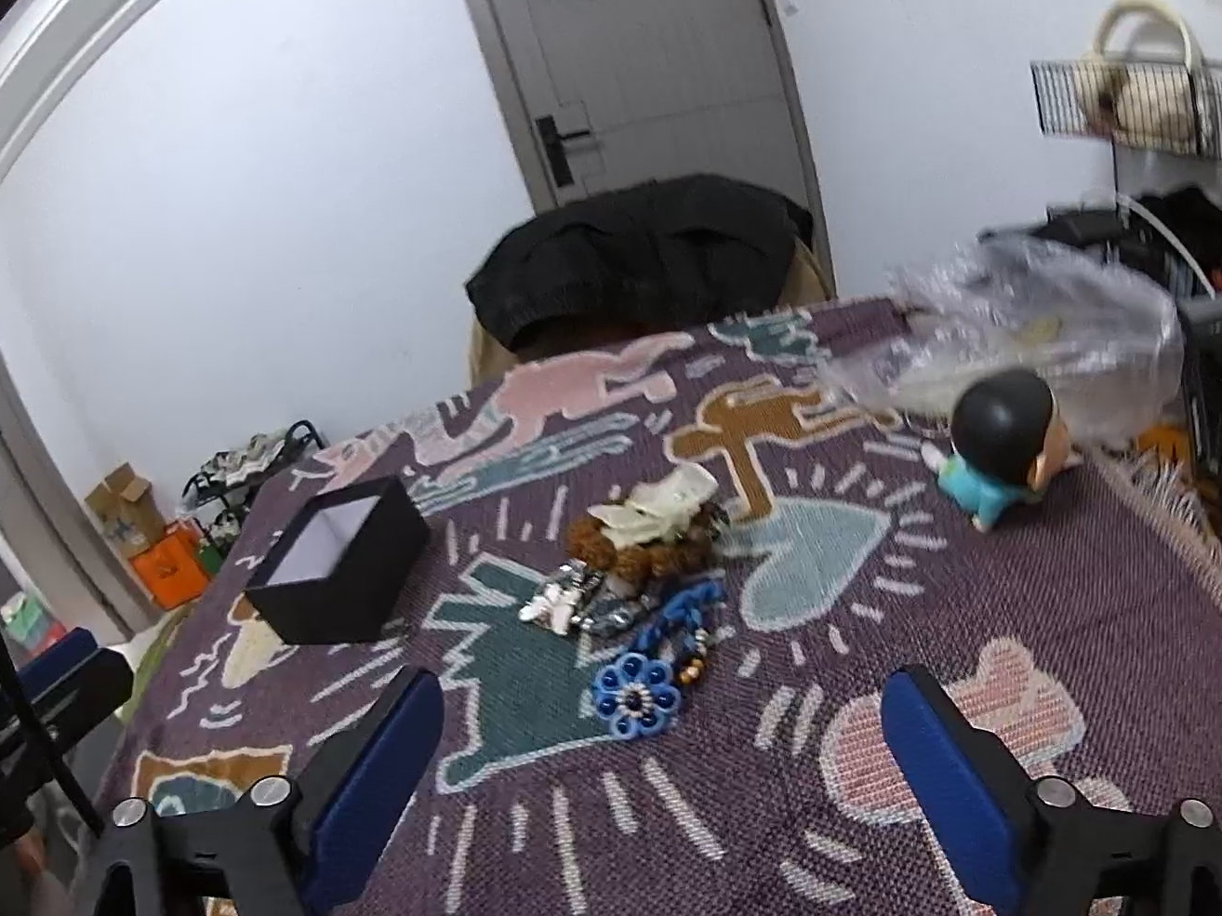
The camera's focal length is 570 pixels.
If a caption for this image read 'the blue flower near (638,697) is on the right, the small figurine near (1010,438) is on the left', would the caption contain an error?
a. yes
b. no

a.

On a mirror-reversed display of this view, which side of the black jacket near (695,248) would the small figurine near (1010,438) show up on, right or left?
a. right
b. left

b.

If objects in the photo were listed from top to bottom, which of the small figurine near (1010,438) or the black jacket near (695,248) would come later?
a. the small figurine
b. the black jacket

a.

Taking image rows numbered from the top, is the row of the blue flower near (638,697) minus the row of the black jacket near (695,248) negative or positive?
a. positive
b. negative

a.

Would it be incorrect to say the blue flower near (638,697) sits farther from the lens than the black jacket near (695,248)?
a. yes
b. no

a.

